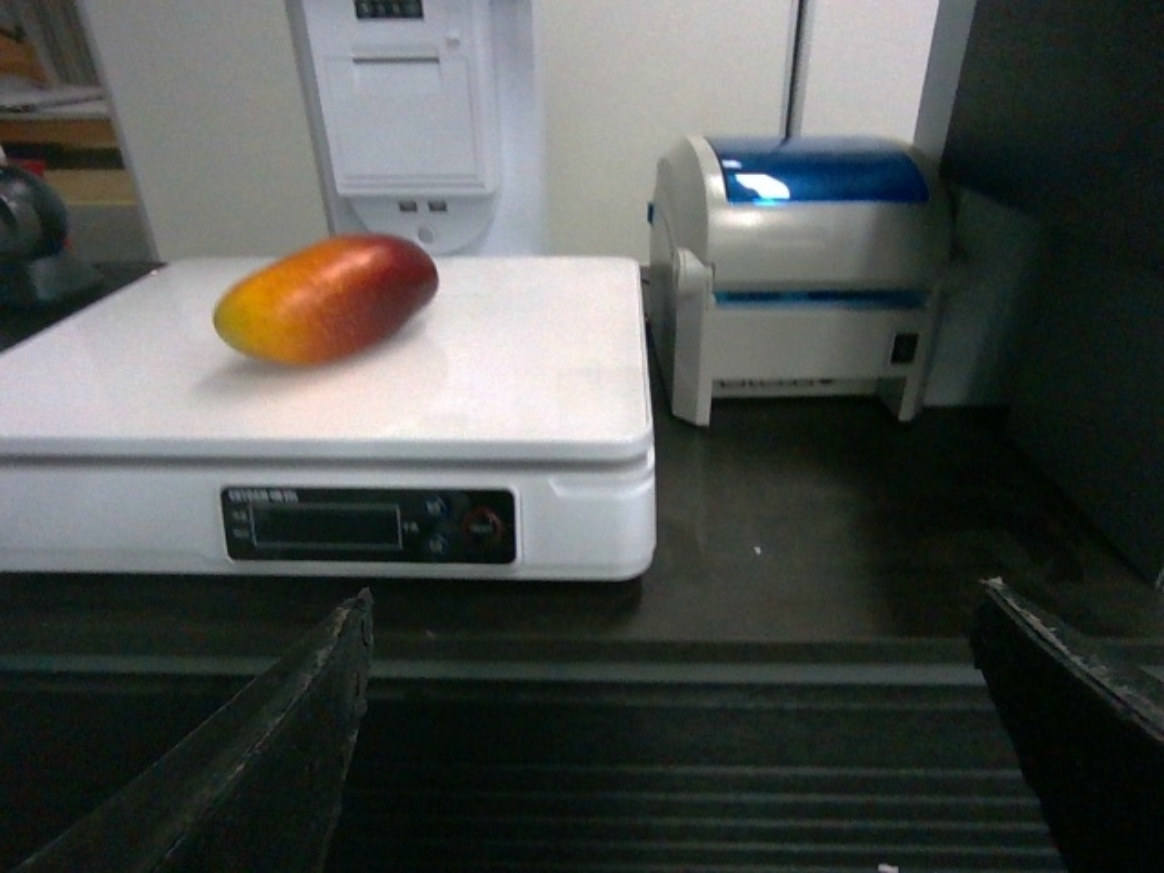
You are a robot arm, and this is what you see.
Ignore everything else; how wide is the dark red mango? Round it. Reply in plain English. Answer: It's about 2 inches across.
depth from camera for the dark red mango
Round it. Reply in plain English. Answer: Its depth is about 14 inches.
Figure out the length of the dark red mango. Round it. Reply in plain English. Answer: Maybe 4 inches.
